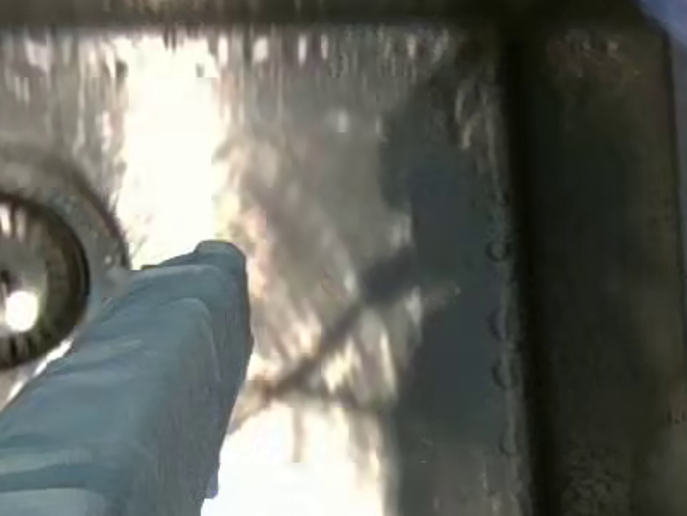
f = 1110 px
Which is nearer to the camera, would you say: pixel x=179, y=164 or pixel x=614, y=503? Pixel x=614, y=503.
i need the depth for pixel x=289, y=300 52.7 centimeters.
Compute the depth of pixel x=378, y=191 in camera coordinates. 53.2 centimeters.
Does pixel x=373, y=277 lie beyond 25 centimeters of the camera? Yes.
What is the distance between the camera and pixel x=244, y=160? 53.4 centimeters.
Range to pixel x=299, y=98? 53.8 centimeters.
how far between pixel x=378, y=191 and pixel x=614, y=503 19.6 centimeters.
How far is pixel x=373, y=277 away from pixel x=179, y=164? 10.1 centimeters.
